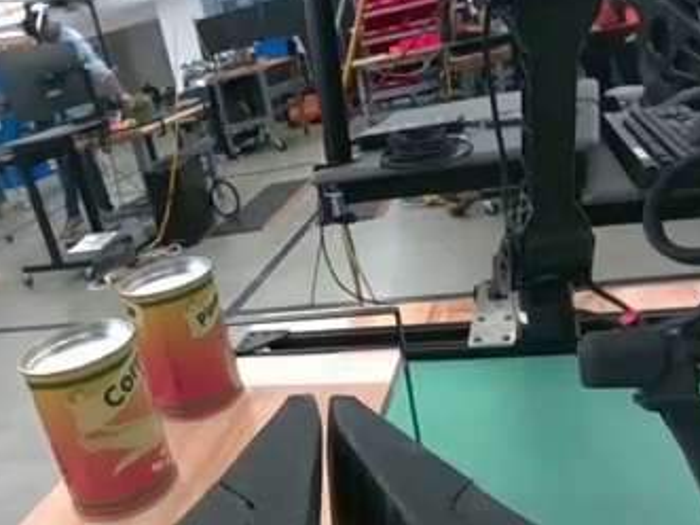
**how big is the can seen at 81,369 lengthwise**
roughly 0.114 metres

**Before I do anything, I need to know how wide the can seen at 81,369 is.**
roughly 0.060 metres

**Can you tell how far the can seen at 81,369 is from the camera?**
roughly 0.363 metres

